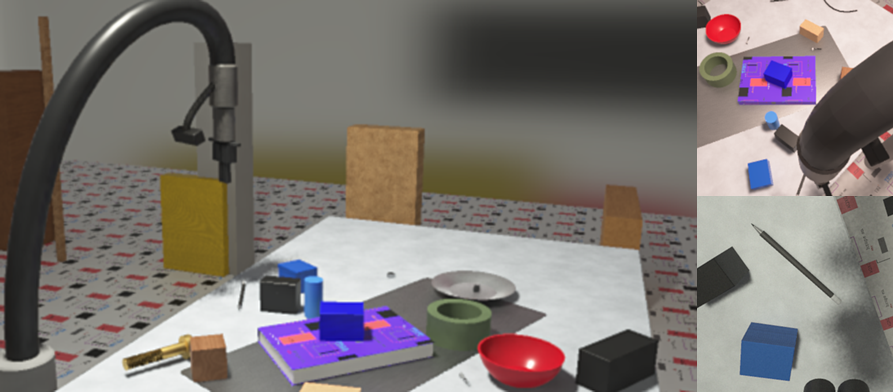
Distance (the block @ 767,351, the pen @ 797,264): 11 centimetres
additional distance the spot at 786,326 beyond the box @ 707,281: 8 centimetres
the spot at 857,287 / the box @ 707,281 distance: 18 centimetres
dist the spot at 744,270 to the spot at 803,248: 8 centimetres
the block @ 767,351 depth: 31 centimetres
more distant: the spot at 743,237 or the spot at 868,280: the spot at 868,280
